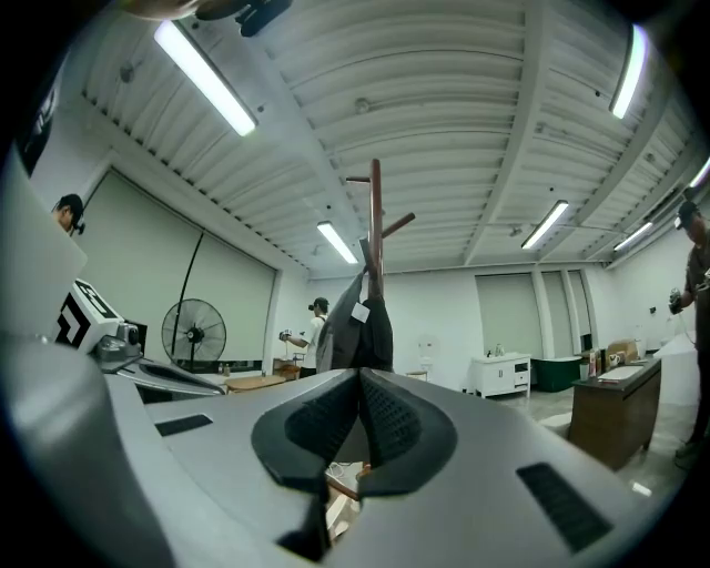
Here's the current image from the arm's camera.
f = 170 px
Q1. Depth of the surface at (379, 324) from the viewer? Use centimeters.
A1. 36.5cm

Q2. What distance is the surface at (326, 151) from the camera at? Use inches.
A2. 74.0in

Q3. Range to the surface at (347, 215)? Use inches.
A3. 109.7in

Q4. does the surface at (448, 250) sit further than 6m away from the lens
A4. no

